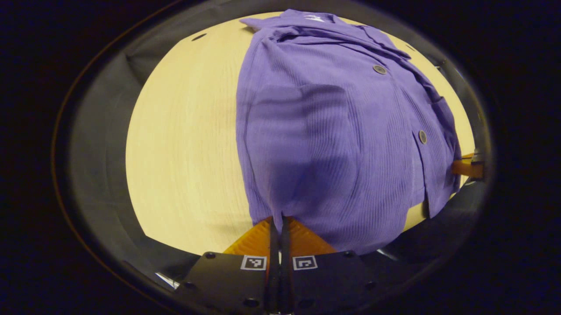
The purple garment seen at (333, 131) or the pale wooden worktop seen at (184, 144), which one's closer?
The nearer one is the purple garment.
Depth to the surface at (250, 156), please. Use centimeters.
14.6 centimeters from the camera.
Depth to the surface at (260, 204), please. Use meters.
Close to 0.149 meters.
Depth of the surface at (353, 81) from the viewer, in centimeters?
15.0 centimeters or so.
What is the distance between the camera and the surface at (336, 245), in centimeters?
Looks like 14.1 centimeters.
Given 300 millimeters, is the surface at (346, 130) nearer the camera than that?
yes
